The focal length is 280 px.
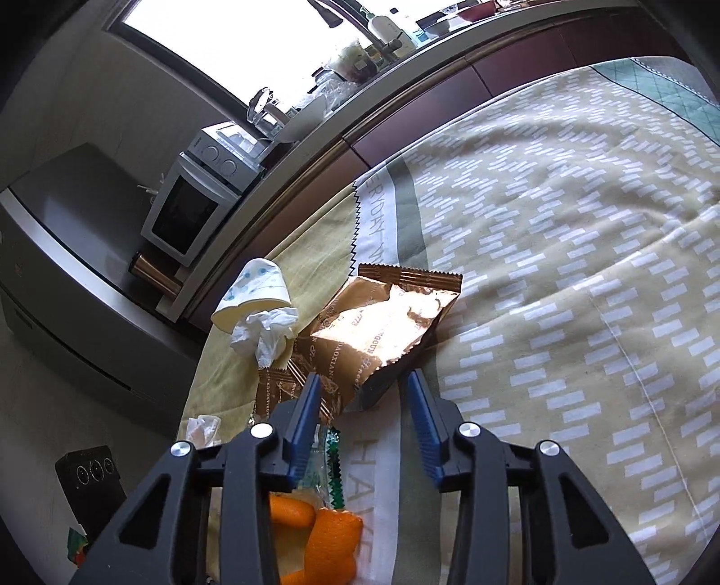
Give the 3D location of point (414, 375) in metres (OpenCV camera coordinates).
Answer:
(0.022, 0.026, 0.111)

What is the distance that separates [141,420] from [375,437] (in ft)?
5.34

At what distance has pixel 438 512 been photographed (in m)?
0.09

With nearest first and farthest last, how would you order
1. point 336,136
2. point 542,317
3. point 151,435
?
point 542,317, point 336,136, point 151,435

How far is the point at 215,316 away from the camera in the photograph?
26.0cm

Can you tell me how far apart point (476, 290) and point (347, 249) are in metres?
0.15

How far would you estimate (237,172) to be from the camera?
67.1 cm

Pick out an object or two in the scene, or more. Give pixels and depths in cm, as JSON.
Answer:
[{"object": "copper wrapper", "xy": [383, 324], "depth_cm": 14.7}]

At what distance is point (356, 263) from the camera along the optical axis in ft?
0.78

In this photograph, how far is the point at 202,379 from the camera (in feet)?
1.24

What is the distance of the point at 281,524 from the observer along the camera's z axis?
11.9 centimetres

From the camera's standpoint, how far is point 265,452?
0.238 ft

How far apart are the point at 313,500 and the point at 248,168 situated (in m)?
0.81

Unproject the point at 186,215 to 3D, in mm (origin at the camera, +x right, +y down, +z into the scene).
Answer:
(-562, -309, 715)

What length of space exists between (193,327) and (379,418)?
2.965 feet

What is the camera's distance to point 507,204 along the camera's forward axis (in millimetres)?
150

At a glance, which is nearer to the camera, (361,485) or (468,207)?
(361,485)

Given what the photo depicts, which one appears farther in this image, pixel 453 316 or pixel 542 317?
pixel 453 316
